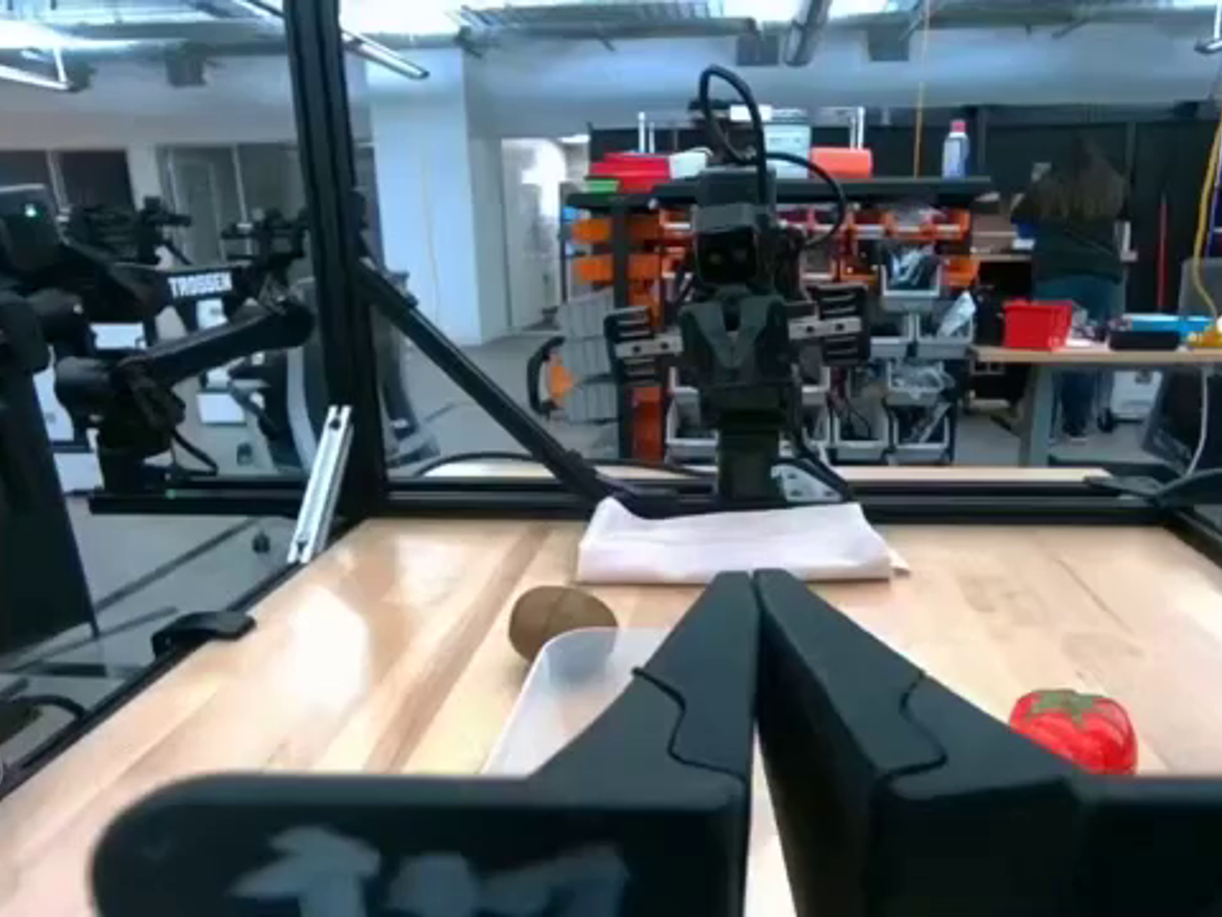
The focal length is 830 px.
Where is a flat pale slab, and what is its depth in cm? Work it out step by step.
Position in the image: (734, 541)
Opposite edges: (581, 542), (884, 542)
Size in the image = 884 - 581 = 303 px
True size ≈ 23.1 cm
Distance = focal length * true size / size in the image = 830 * 23.1 / 303 = 63.3 cm
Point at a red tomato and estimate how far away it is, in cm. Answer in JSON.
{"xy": [1073, 727], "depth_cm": 35.7}
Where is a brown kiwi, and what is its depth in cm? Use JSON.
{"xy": [561, 620], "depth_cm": 47.9}
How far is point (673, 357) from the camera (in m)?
0.59
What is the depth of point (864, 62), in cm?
376.1
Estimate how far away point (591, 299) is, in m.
2.55
